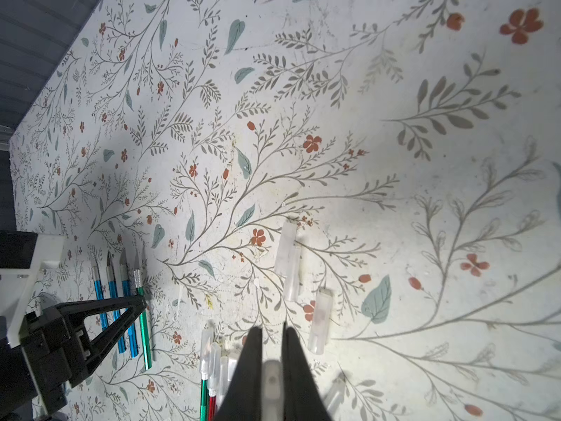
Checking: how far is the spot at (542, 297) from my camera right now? approx. 5.0 inches
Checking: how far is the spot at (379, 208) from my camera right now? approx. 6.5 inches
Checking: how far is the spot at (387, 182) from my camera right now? approx. 6.4 inches
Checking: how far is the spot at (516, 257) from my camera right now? approx. 5.2 inches
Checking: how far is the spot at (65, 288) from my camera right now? approx. 16.8 inches
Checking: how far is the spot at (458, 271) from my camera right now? approx. 5.7 inches
